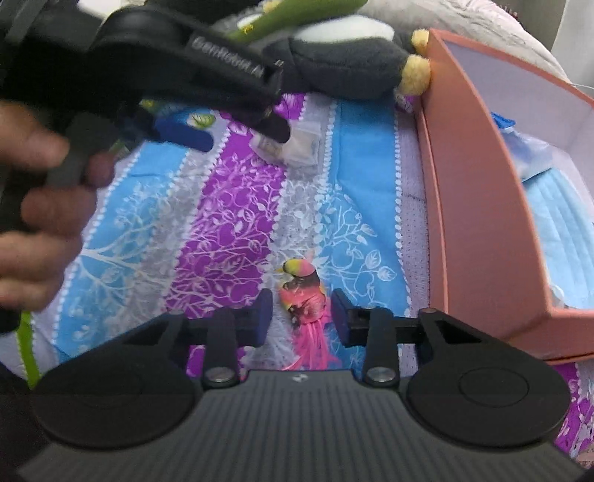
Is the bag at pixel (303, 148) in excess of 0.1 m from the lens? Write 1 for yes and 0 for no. 1
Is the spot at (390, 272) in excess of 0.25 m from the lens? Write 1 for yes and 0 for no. 0
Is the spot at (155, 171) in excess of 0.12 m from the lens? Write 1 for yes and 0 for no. 1
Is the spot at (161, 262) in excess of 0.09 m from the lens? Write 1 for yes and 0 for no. 1
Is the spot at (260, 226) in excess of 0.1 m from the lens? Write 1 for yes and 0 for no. 1
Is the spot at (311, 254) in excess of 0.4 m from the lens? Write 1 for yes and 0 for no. 0
